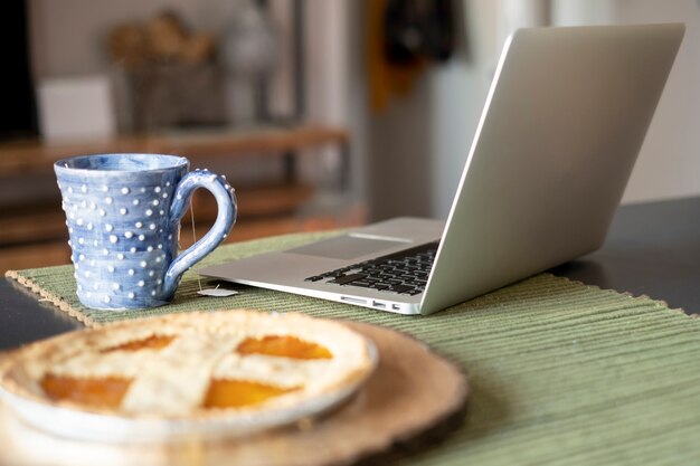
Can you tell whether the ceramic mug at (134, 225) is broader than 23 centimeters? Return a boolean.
false
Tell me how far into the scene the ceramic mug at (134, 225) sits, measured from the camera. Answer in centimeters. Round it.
108 centimeters, roughly.
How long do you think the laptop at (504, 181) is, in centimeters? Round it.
Best guess, 32 centimeters.
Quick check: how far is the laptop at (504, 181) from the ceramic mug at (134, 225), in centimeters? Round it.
It comes to 25 centimeters.
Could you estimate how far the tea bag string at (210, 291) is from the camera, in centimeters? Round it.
Maybe 115 centimeters.
